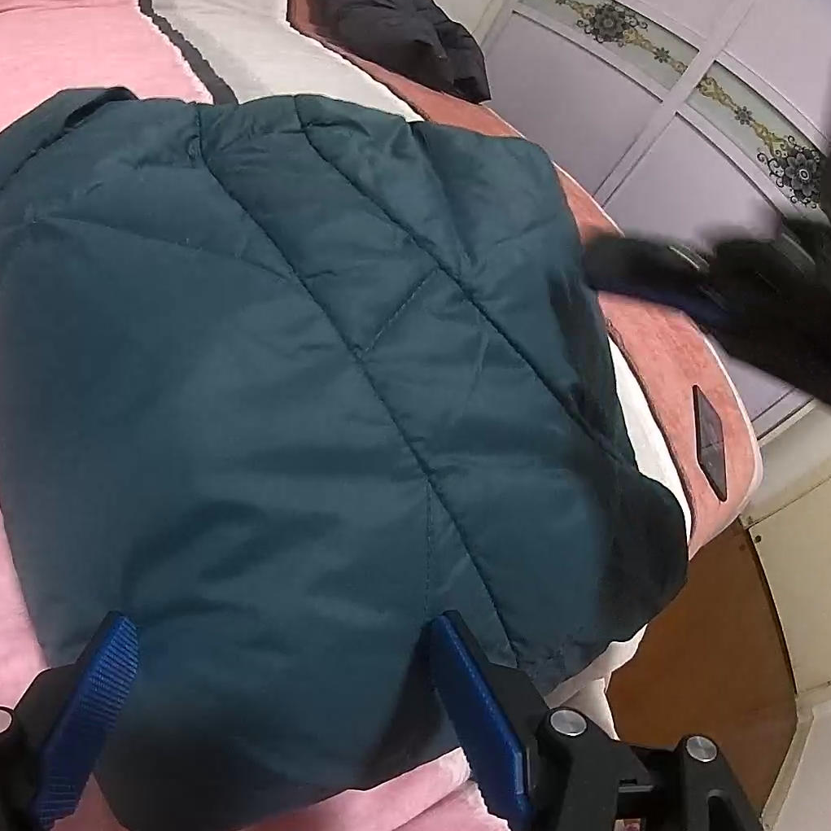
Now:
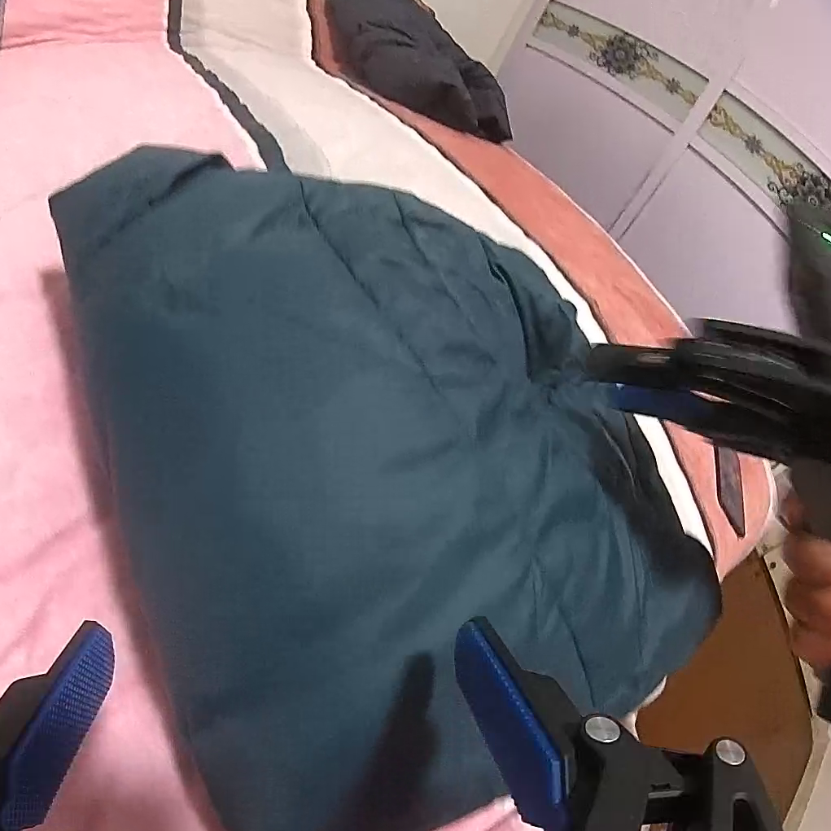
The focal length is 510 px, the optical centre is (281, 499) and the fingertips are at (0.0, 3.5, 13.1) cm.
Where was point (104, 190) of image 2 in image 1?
[18, 134]
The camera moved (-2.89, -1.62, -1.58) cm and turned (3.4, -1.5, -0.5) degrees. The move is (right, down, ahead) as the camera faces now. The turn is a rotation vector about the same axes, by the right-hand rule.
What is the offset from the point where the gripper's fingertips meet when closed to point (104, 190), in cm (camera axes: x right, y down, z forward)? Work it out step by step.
Match in image 1: (18, 134)
Lens distortion: too large to triangulate
Depth by eye ≈ 19.1 cm
Right of the camera ≈ -8.1 cm
Down from the camera ≈ -14.1 cm
Offset = (right, down, depth) - fingertips = (-8.1, -14.1, 19.1) - (0.0, 3.5, 13.1) = (-8.1, -17.6, 6.0) cm
Between the fingers? no
